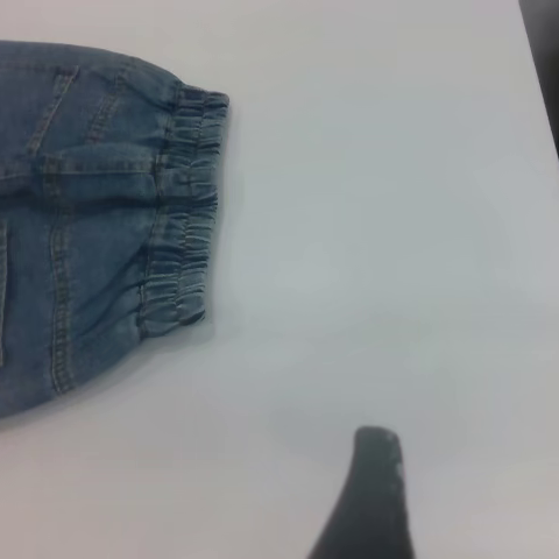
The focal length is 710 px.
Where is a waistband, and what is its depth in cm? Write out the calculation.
Location: (183, 209)
Edge pixels: (159, 210), (214, 217)
Span in pixels = sqrt((214 - 159)^2 + (217 - 210)^2) = 55 px
Actual span ≈ 4.1 cm
Distance from the camera = focal length * actual span / span in pixels = 710 * 4.1 / 55 = 52.9 cm
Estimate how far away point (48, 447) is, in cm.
43.3
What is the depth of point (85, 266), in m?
0.489
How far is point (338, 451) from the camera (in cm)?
42.8
